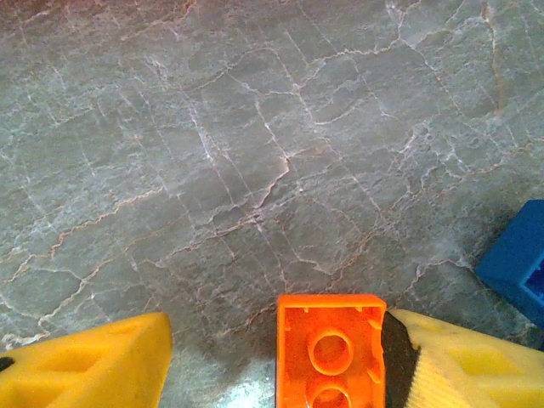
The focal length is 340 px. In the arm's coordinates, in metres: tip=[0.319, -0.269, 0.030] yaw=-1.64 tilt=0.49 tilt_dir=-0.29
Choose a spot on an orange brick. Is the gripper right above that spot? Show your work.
Orange brick: at (331, 351)
Going straight down, the gripper lands at: (269, 320)
Gap right in the image ~ 0.019 m
Gap up in the image ~ -0.010 m
Image right, in the arm's axes = (cos(yaw), sin(yaw)) = (cos(-1.64), sin(-1.64)) = (-0.069, -0.998)
Image up, in the arm's axes = (-sin(yaw), cos(yaw)) = (0.998, -0.069)
Move = gap right * image right + gap up * image up = 0.019 * (-0.069, -0.998) + (-0.010) * (0.998, -0.069) = (-0.011, -0.018) m
New position = tip + move = (0.319, -0.269) + (-0.011, -0.018) = (0.308, -0.287) m
Length of the move = sqrt((-0.011)**2 + (-0.018)**2) = 0.021 m
Lined up (within 0.02 m)? 0.021 >= 0.02, so no
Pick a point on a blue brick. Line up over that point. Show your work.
Blue brick: at (521, 268)
Going straight down, the gripper lands at: (269, 320)
Gap right in the image ~ 0.071 m
Gap up in the image ~ 0.016 m
Image right, in the arm's axes = (cos(yaw), sin(yaw)) = (cos(-1.64), sin(-1.64)) = (-0.069, -0.998)
Image up, in the arm's axes = (-sin(yaw), cos(yaw)) = (0.998, -0.069)
Move = gap right * image right + gap up * image up = 0.071 * (-0.069, -0.998) + 0.016 * (0.998, -0.069) = (0.011, -0.072) m
New position = tip + move = (0.319, -0.269) + (0.011, -0.072) = (0.330, -0.341) m
Length of the move = sqrt(0.011**2 + (-0.072)**2) = 0.073 m
Lined up before moving (within 0.02 m)? 0.073 >= 0.02, so no
